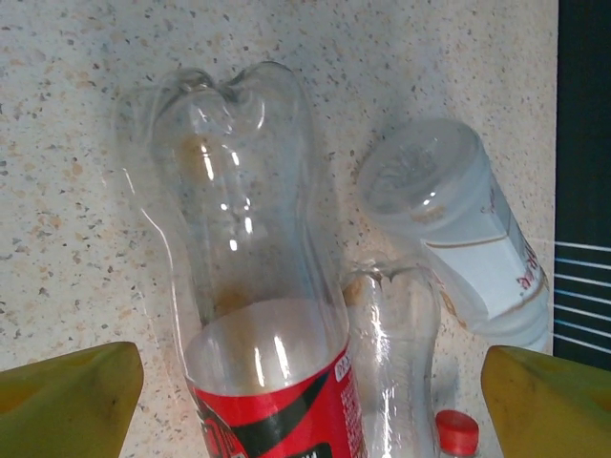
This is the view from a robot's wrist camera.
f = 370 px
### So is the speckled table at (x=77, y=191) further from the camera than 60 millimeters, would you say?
yes

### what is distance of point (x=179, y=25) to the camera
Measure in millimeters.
It's 155 millimeters away.

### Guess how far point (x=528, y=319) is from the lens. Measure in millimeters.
About 234 millimeters.

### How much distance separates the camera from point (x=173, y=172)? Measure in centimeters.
It's 16 centimeters away.

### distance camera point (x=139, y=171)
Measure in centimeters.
15 centimeters from the camera.

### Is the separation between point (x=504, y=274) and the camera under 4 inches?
no

